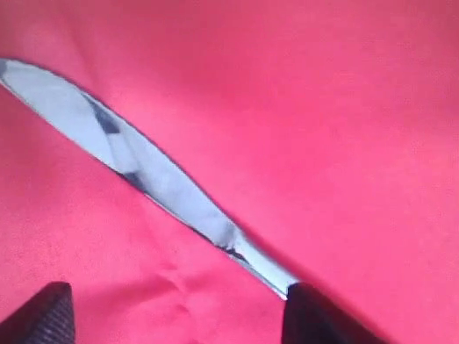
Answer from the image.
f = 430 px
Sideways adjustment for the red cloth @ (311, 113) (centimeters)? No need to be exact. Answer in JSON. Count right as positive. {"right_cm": 5}
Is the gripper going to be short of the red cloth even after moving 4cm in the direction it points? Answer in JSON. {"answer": true}
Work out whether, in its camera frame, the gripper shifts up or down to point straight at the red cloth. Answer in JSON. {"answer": "up"}
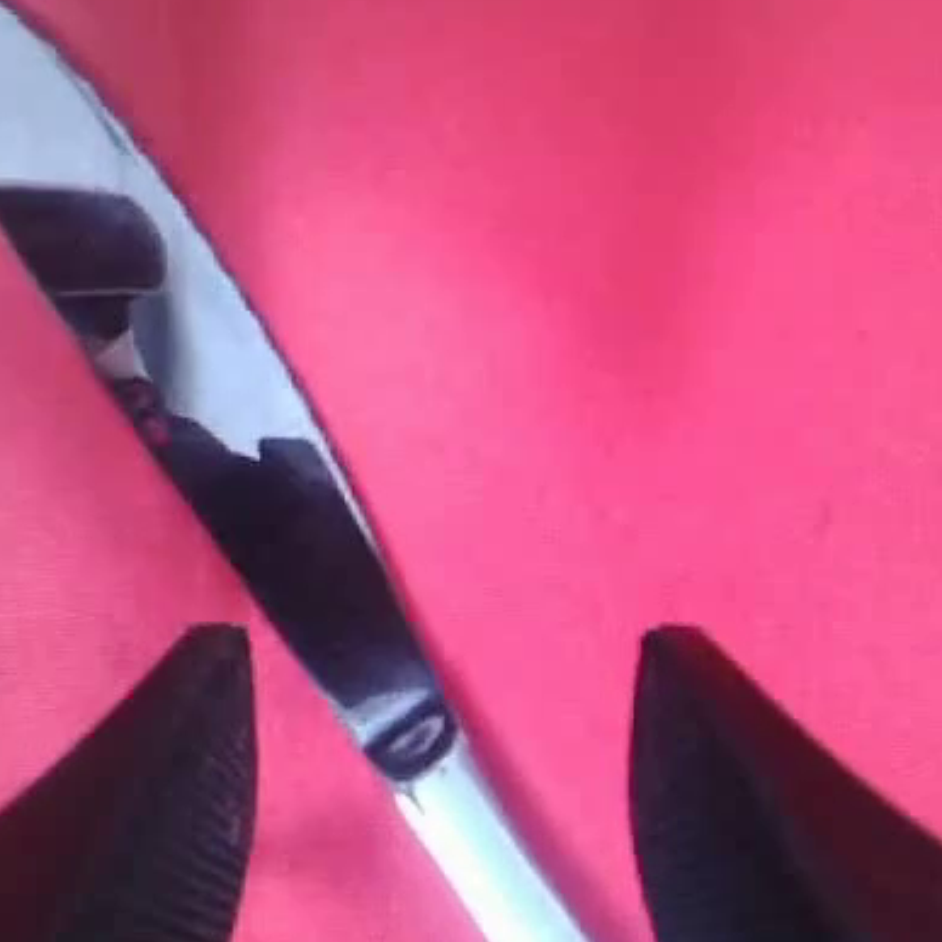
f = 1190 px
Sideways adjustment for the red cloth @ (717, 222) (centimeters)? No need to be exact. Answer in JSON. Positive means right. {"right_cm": 3}
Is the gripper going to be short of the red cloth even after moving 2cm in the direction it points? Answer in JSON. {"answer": true}
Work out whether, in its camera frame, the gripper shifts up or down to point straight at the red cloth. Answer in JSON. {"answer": "up"}
